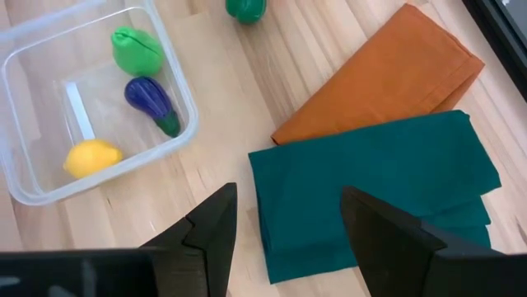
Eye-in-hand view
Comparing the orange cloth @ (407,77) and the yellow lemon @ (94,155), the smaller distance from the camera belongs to the yellow lemon.
